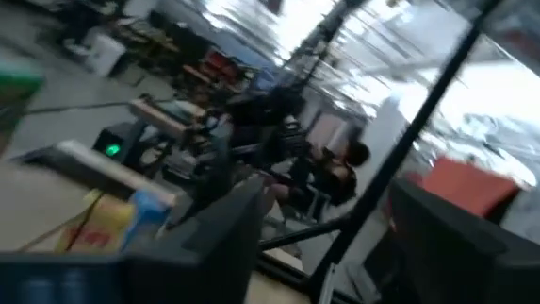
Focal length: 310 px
[INFO] the box at (22, 80) offset from gripper (L/R): Left 32.6 centimeters.
